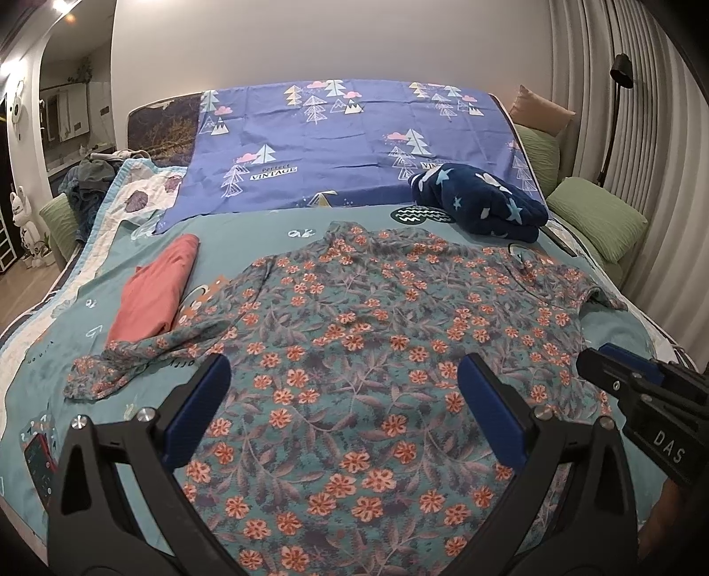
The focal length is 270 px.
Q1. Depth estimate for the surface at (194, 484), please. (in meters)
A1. It's roughly 0.144 m from the lens.

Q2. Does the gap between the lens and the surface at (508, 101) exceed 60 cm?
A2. Yes.

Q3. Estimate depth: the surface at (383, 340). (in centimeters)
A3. Its depth is about 26.5 cm.

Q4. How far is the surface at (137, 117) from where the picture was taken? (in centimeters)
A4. It's about 87.2 cm away.

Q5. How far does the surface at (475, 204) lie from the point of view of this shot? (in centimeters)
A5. Its depth is about 43.7 cm.

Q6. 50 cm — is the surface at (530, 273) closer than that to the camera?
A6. Yes.

